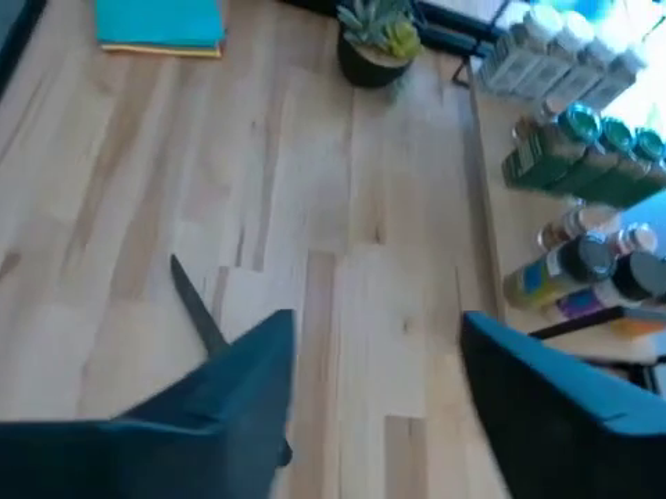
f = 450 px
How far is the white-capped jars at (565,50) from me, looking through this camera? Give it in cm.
53 cm

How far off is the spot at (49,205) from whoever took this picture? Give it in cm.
41 cm

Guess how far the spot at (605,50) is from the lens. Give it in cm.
54 cm

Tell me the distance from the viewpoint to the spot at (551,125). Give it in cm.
47 cm

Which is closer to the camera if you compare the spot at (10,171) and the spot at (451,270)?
the spot at (10,171)

